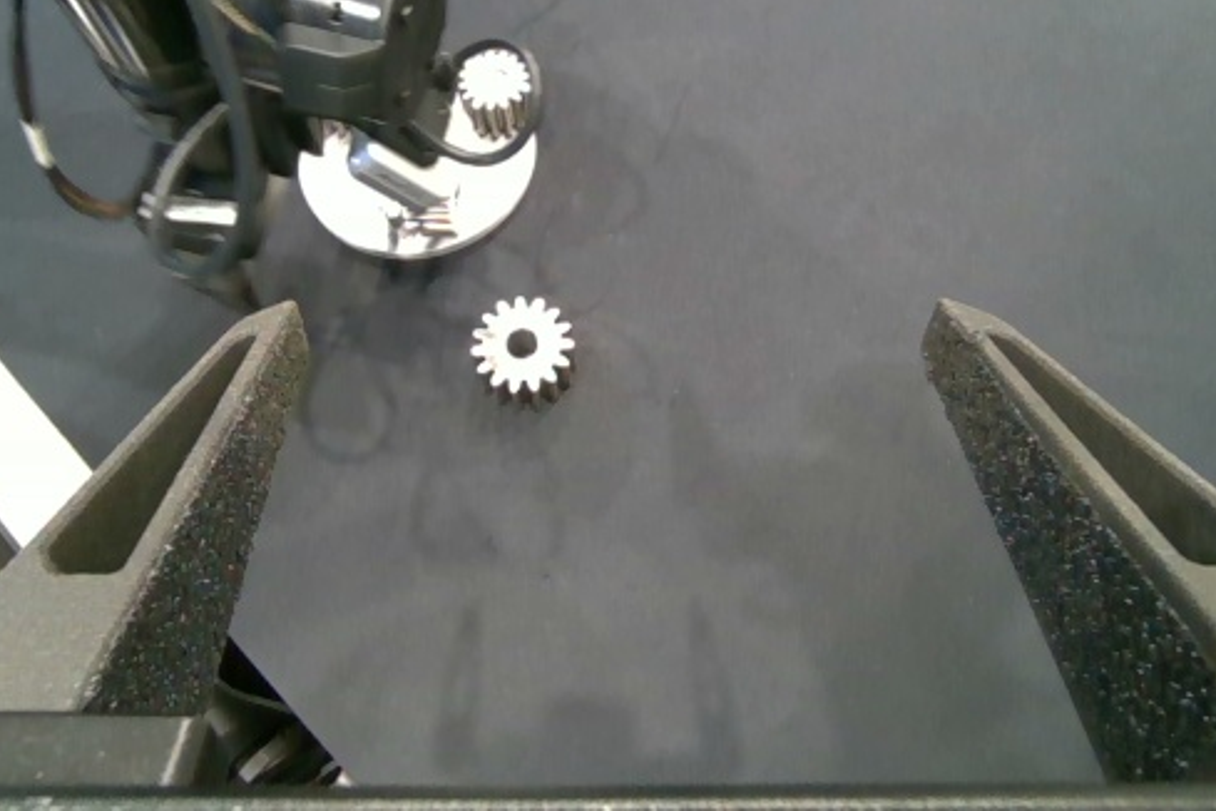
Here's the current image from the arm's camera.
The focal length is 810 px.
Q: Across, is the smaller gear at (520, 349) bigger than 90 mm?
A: No.
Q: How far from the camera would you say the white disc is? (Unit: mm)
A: 451 mm.
